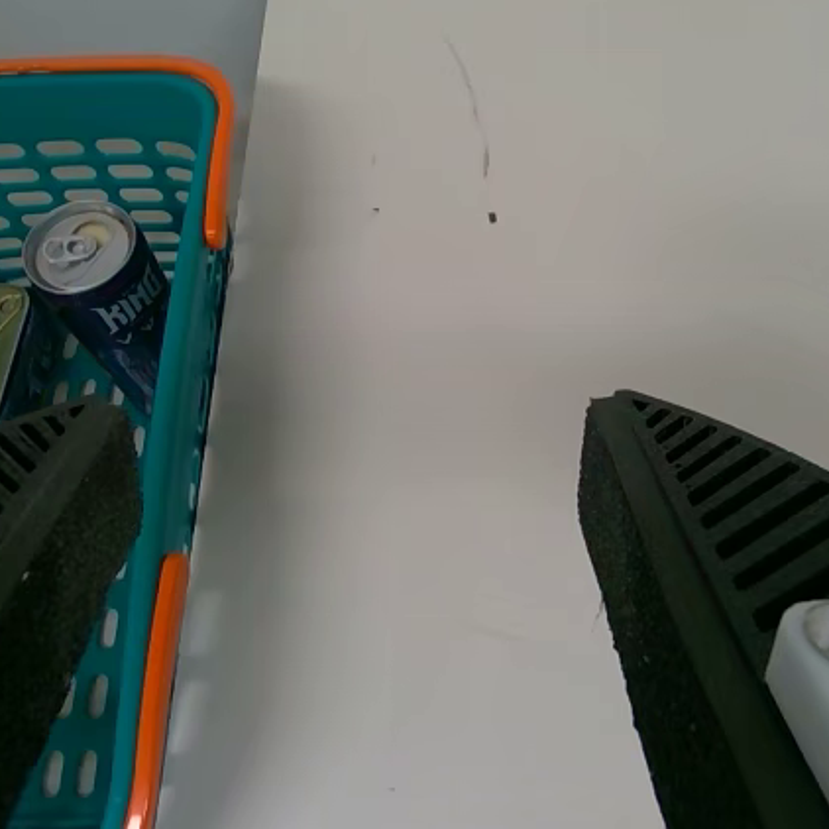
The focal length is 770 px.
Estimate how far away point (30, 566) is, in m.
0.083
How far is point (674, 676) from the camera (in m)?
0.077
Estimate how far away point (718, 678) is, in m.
0.070
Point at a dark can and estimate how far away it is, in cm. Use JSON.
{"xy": [89, 260], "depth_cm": 36.3}
